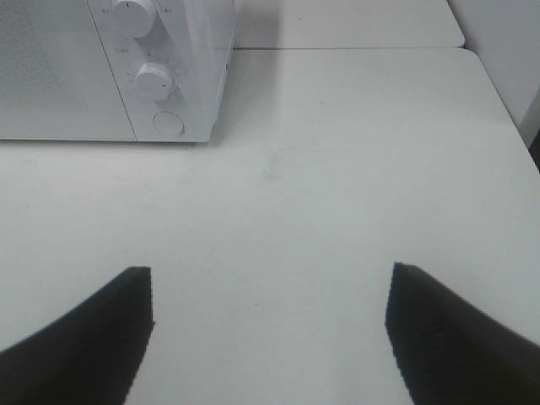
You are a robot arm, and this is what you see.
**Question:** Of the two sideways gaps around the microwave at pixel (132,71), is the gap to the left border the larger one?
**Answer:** no

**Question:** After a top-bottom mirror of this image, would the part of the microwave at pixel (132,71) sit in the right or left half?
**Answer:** left

